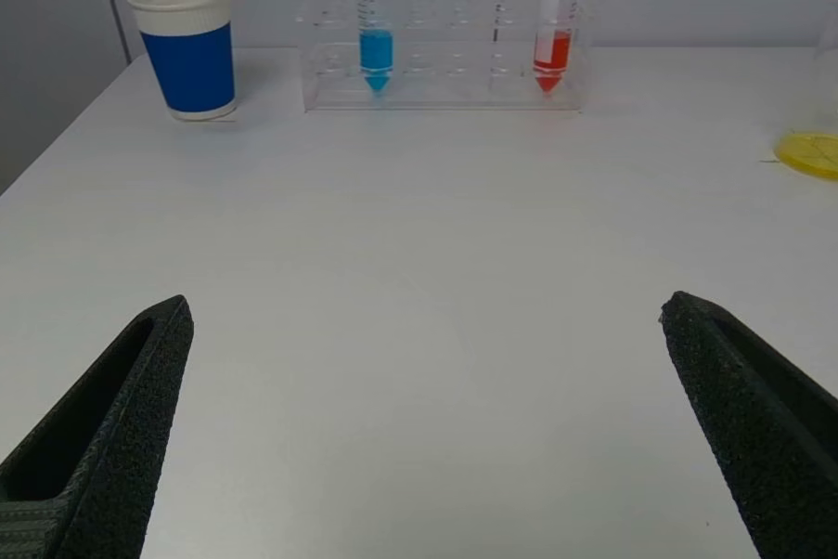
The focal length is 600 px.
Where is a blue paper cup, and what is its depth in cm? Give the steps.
Location: (201, 40)
Endpoints: (151, 61), (231, 56)
Apparent span = √((231 - 151)² + (61 - 56)²) = 80 px
Actual span ≈ 6.4 cm
Depth = focal length · actual span / apparent span = 600 · 6.4 / 80 = 48.0 cm
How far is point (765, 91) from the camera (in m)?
0.554
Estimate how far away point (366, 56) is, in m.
0.514
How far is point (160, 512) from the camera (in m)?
0.239
